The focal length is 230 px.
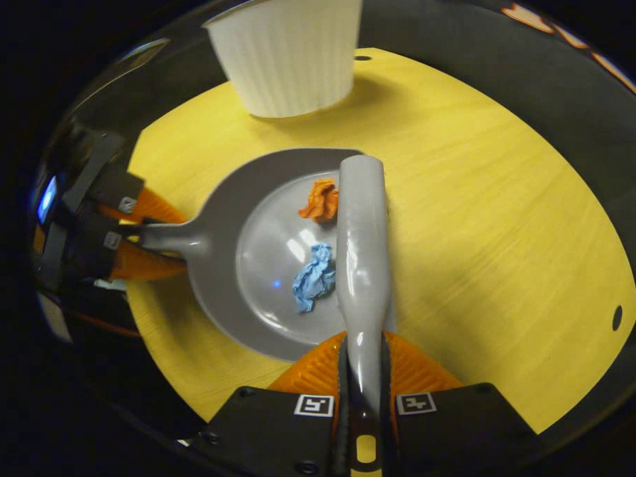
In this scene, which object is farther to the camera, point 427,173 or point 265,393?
point 427,173

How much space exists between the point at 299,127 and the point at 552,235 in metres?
0.357

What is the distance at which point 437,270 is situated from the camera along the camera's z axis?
7.20 inches

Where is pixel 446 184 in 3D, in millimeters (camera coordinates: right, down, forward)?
(133, -69, 211)

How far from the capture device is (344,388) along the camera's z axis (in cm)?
7.5

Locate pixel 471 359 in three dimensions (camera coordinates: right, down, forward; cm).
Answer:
(13.7, 12.5, 14.6)

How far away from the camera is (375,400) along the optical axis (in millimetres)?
84

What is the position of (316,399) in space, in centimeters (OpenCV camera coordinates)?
(-0.4, 6.3, 6.2)

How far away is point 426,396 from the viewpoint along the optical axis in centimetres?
5.5

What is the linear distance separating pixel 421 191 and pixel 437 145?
88 mm

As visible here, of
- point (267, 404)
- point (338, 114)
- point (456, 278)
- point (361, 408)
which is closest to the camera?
point (267, 404)

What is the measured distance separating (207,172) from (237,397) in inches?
11.70

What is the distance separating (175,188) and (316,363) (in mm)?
318

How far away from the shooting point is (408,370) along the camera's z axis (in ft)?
0.262

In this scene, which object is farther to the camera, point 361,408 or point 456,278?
point 456,278

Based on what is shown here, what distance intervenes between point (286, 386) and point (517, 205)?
0.290 meters

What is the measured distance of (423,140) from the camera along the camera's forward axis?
0.777 feet

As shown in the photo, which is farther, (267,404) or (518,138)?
(518,138)

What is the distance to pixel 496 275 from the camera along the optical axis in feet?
0.554

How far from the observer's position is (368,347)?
0.101 meters

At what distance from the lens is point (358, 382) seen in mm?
92

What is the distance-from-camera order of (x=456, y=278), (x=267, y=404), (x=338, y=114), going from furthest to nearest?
(x=338, y=114) > (x=456, y=278) > (x=267, y=404)

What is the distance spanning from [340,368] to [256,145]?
29.4 centimetres
